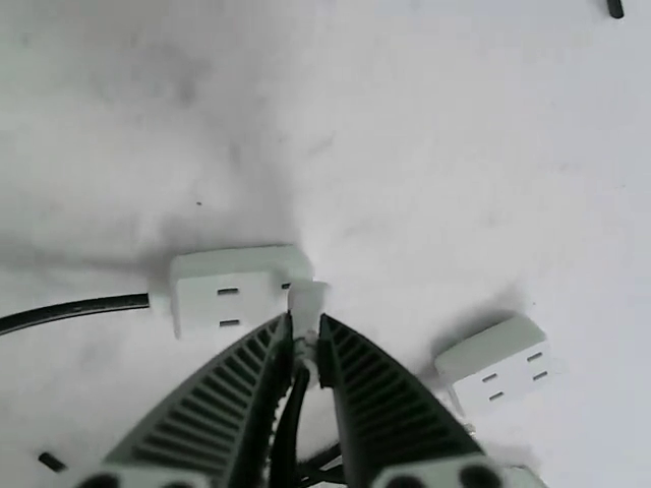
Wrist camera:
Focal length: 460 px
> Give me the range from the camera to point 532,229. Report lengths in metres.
It's about 0.196 m away.
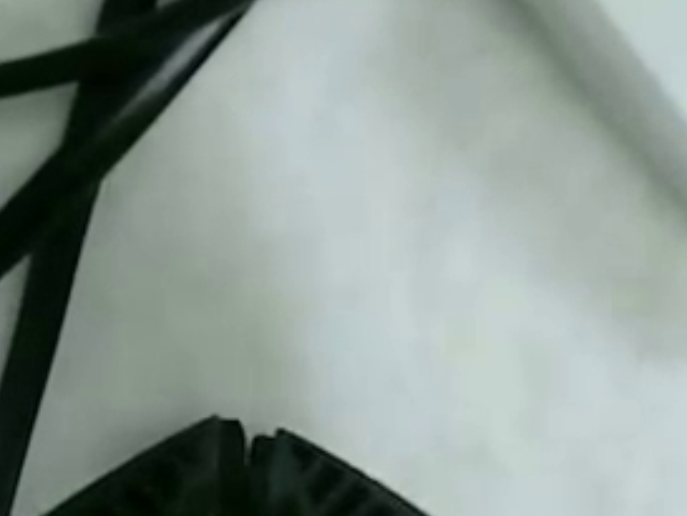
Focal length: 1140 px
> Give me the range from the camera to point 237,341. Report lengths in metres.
It's about 0.131 m away.
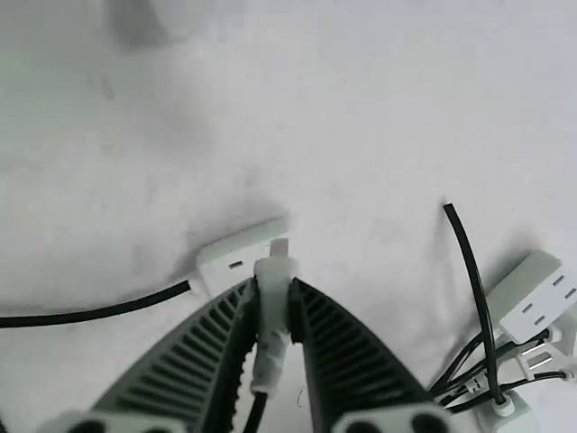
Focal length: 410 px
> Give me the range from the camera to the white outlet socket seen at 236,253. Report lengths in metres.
It's about 0.206 m away.
